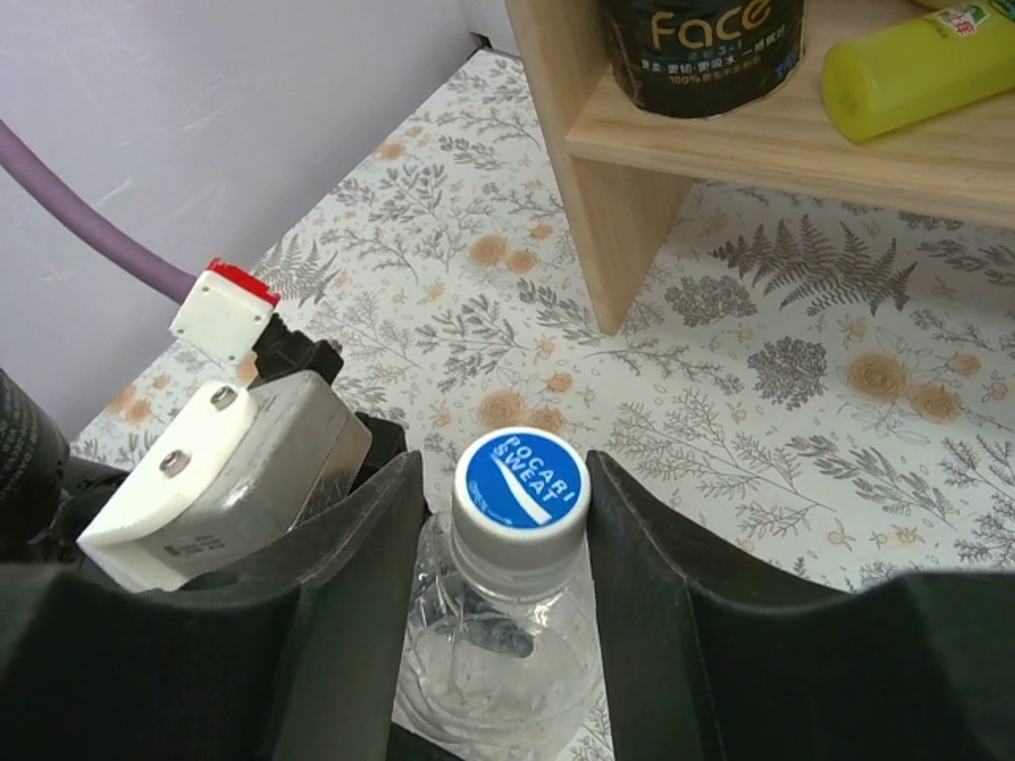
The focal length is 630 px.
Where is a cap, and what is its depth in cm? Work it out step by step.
Pixel: (524, 492)
Endpoints: (520, 427), (520, 596)
Span in pixels = 596 − 427 = 169 px
Real span ≈ 3.8 cm
Depth = focal length × real span / span in pixels = 630 × 3.8 / 169 = 14.2 cm
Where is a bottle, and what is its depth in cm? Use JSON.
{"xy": [501, 666], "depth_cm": 16.6}
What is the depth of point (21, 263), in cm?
57.6
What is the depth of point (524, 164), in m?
0.670
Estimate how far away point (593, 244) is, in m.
0.435
